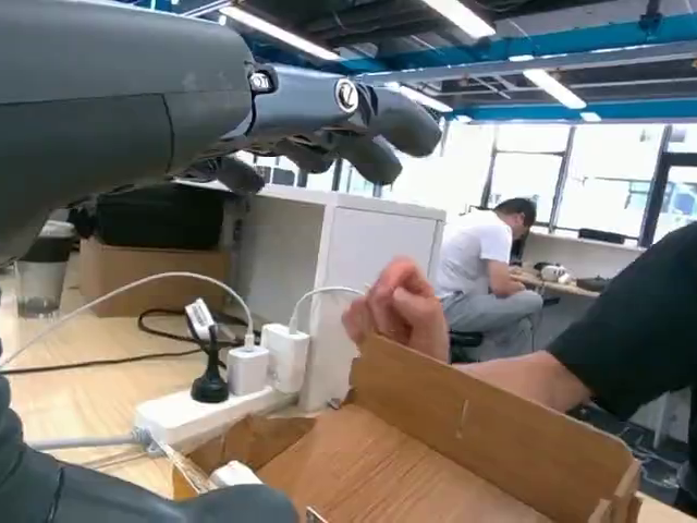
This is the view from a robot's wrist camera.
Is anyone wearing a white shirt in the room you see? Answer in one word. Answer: Yes
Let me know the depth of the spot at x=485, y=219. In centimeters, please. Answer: 214
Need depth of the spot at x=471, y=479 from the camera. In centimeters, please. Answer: 30
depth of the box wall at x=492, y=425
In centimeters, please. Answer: 30
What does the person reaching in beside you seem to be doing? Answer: Handling an open cardboard box
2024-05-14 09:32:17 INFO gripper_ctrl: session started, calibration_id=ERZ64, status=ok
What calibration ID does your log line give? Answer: ERZ64
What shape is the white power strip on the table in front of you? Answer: Long and rectangular
